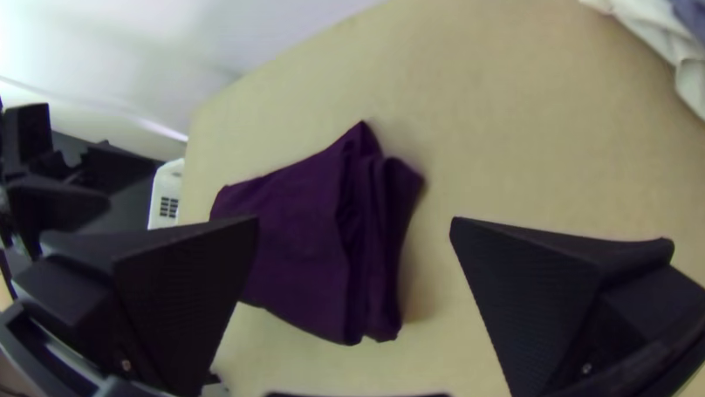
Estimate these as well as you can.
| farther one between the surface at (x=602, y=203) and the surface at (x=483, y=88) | The surface at (x=483, y=88). |
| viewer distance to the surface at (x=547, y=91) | 210 millimeters. |
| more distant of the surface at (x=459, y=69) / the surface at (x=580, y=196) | The surface at (x=459, y=69). |
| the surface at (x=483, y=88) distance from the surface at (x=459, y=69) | 36 millimeters. |
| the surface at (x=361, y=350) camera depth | 311 millimeters. |
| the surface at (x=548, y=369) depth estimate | 53 millimeters. |
